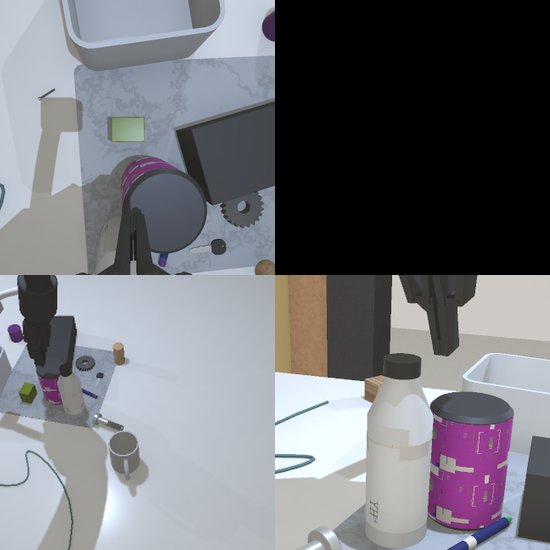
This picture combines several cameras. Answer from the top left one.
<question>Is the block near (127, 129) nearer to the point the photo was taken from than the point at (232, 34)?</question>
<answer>Yes.</answer>
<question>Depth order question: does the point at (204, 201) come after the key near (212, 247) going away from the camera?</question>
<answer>No.</answer>
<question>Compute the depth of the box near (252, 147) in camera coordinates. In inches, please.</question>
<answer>9.7 inches.</answer>
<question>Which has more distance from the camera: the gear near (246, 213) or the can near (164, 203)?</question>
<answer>The gear.</answer>
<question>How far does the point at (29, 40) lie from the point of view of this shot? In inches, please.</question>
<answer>11.3 inches.</answer>
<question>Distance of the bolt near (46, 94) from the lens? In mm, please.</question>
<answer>288 millimetres.</answer>
